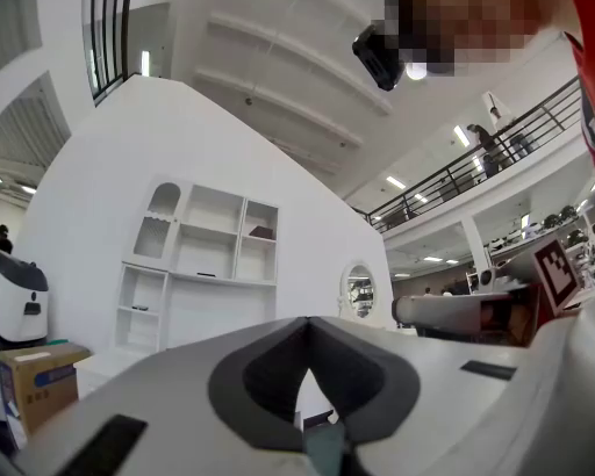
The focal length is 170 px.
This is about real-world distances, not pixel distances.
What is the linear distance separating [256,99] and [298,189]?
3761 millimetres

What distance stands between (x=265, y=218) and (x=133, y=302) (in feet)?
3.787

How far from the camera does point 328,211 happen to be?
2.084 metres

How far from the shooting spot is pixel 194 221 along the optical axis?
4.095ft

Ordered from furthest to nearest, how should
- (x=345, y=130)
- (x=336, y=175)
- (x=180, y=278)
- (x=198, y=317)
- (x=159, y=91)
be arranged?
(x=336, y=175) → (x=345, y=130) → (x=159, y=91) → (x=198, y=317) → (x=180, y=278)

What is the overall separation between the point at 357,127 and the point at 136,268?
5.749 metres

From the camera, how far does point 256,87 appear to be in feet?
11.565

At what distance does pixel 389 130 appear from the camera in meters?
3.954

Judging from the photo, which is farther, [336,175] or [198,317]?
[336,175]

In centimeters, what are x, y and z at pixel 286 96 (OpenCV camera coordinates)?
(-26.7, -370.4, 383.0)

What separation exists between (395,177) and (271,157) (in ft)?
13.179

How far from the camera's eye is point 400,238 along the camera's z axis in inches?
107.11

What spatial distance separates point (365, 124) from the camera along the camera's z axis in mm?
4418

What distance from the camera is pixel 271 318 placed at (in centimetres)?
110.5

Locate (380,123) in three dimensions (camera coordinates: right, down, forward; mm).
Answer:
(2395, -3256, 4215)

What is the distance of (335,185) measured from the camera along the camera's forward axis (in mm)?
5591

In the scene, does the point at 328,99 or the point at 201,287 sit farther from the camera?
the point at 328,99

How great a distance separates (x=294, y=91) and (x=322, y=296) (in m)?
4.813

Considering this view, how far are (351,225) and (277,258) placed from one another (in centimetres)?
134.1

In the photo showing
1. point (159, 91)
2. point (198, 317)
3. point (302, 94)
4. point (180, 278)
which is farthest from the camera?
point (302, 94)

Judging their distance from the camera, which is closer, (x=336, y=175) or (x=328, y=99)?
(x=328, y=99)

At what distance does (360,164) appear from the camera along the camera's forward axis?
4806 millimetres

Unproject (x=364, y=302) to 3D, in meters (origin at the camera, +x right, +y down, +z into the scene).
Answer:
(0.742, 0.718, 1.829)
